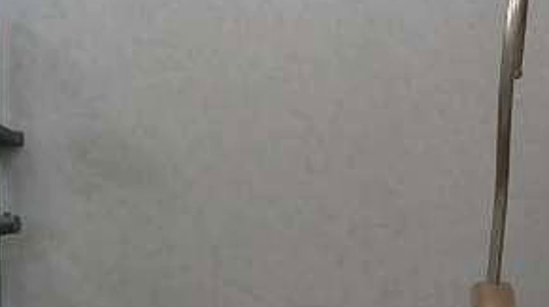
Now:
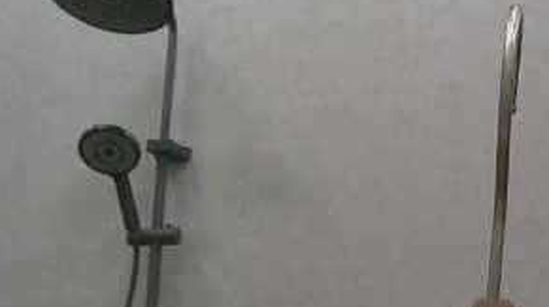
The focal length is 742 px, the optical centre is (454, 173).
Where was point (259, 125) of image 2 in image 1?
[97, 104]
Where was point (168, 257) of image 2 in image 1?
[8, 247]
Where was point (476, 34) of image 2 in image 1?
[317, 6]
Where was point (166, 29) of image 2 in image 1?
out of view
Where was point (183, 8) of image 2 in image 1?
out of view
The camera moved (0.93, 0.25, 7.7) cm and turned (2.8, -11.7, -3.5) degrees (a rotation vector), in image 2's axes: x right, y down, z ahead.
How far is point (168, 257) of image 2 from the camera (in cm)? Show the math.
Same point in image 1: (8, 247)
Lens distortion: too large to triangulate
Depth ≈ 160.9 cm
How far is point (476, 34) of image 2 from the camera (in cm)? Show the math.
Same point in image 1: (317, 6)
Lens distortion: small
With the camera's turn undone = (317, 6) rotated by (-2.8, 11.7, 3.5) degrees = (480, 43)
Shift in y = 43 - 34 = 9 px, too small to triangulate
Depth ≈ 168.5 cm
